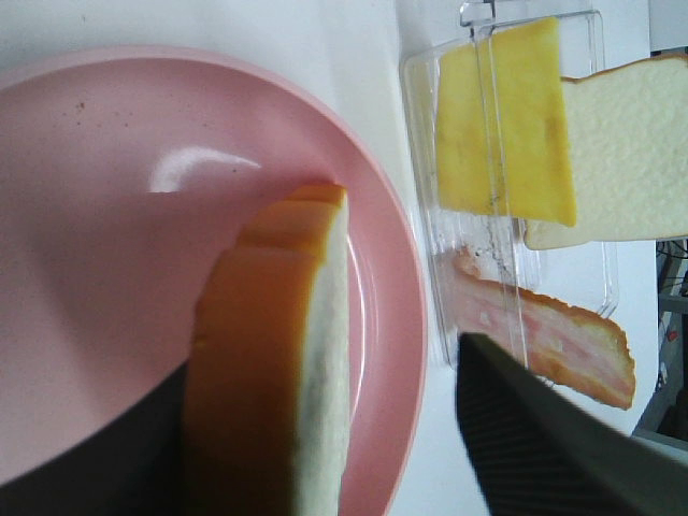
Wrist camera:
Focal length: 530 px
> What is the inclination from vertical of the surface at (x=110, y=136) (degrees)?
72
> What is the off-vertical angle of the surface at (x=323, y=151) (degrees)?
35
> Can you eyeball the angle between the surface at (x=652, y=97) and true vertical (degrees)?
20
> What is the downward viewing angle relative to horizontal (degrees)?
44
